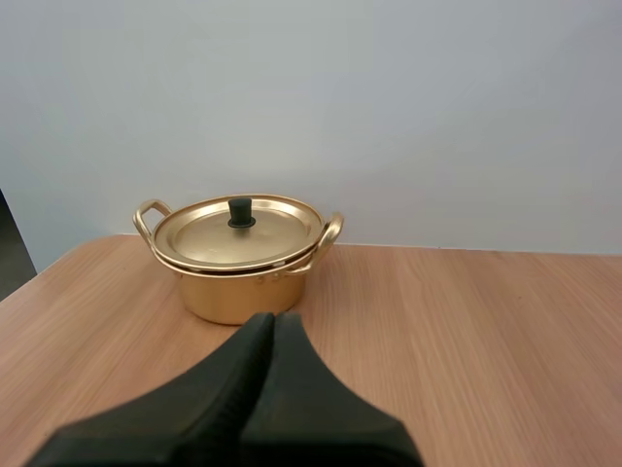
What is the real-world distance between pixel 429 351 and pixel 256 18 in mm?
370

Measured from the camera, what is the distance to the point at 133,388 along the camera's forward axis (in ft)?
0.96

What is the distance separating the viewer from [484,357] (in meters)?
0.32

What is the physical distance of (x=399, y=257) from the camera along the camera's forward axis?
477 mm

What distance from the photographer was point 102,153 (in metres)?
0.47

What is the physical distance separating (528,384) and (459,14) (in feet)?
1.15

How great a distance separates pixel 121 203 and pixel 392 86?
0.38m

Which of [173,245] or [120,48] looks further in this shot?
[120,48]

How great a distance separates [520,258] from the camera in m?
0.47

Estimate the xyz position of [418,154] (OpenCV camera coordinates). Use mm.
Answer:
(118, -93, 446)

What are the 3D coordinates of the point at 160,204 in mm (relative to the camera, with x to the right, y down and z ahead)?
(-173, -31, 414)

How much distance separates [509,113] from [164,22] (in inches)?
15.26

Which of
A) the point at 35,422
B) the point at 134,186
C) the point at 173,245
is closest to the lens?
the point at 35,422

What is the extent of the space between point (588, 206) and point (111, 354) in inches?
21.51

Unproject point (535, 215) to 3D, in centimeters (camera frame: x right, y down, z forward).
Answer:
(27.1, -2.1, 46.8)

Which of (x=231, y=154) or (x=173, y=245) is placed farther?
(x=231, y=154)

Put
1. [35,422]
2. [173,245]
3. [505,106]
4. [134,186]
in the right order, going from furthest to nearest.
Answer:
[134,186] → [505,106] → [173,245] → [35,422]

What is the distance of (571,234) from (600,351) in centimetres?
19.7

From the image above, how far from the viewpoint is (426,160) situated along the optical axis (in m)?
0.45

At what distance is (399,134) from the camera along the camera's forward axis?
1.433 ft

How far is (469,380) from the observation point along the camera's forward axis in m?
0.30

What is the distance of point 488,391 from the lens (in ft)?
0.95

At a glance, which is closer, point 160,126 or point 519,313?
point 519,313
